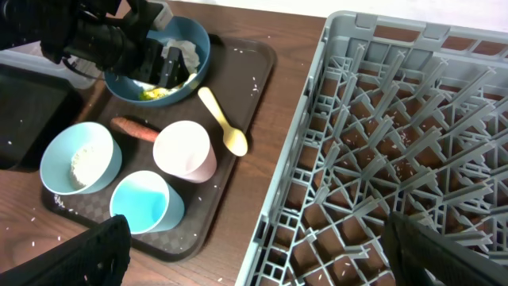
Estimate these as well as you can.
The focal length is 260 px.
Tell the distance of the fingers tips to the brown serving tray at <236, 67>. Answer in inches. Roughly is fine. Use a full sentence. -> The separation between the fingertips and the brown serving tray at <236, 67> measures 17in.
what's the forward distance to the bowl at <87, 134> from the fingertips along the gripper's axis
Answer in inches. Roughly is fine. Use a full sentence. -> For the fingertips to be even with the bowl at <87, 134>, the arm must advance 13in.
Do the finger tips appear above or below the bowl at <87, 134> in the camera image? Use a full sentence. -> In the camera image, the finger tips are below the bowl at <87, 134>.
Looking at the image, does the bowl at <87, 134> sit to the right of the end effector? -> no
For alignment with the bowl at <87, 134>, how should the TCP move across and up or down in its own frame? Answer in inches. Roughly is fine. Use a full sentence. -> The alignment correction needed for the bowl at <87, 134> in the gripper's frame is 11in to the left and 4in down.
